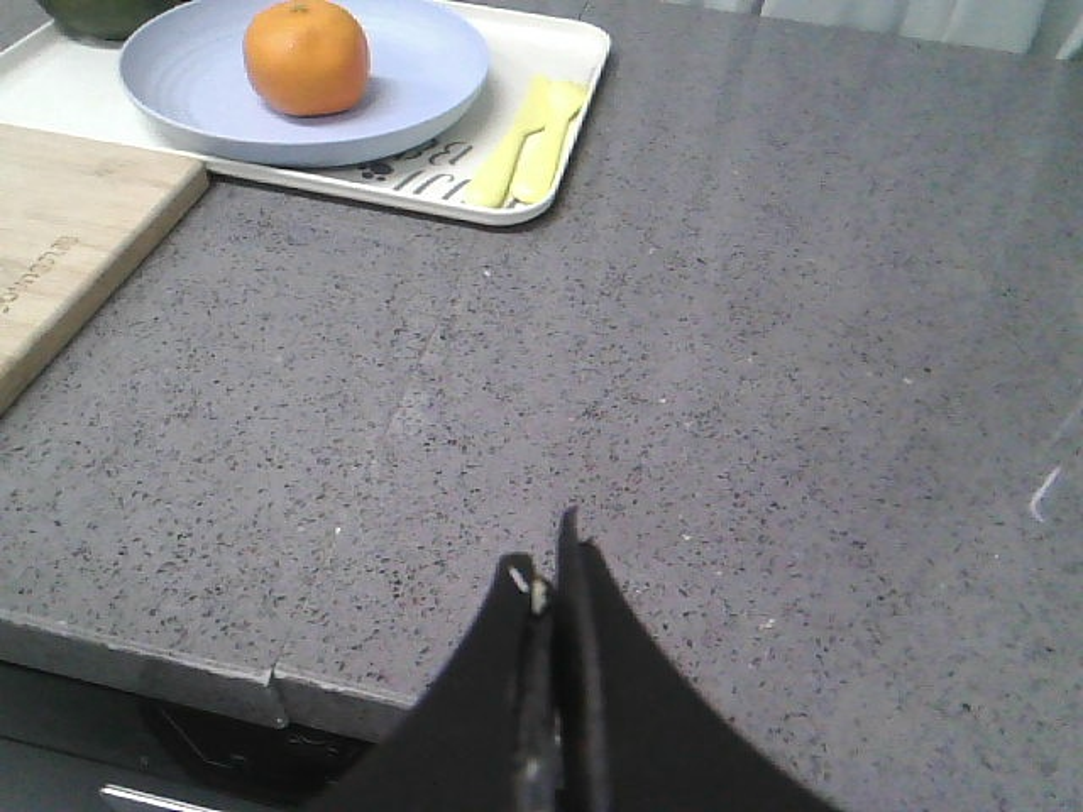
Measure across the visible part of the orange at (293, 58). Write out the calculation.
Real size ≈ 7.3 cm
Endpoints: (244, 58), (369, 58)
Size in pixels = 369 − 244 = 125 px
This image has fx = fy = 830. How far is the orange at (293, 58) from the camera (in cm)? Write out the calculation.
Depth = focal length × real size / size in pixels = 830 × 7.3 / 125 = 48.5 cm
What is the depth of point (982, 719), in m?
0.281
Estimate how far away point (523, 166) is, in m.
0.506
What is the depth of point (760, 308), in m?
0.427
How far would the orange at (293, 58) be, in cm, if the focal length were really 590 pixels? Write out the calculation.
Depth = focal length × real size / size in pixels = 590 × 7.3 / 125 = 34.5 cm
